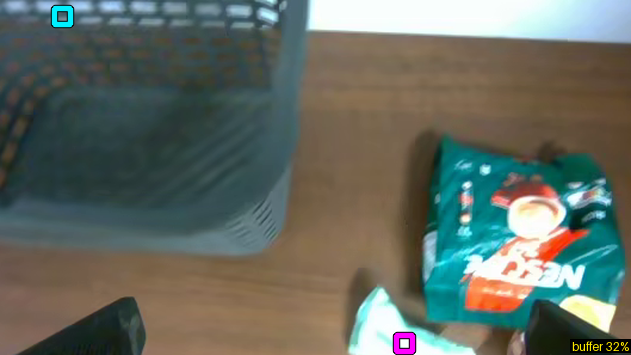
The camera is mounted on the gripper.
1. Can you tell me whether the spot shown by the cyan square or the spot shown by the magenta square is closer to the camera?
The spot shown by the magenta square
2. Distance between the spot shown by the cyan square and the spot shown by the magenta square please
About 20.9 inches
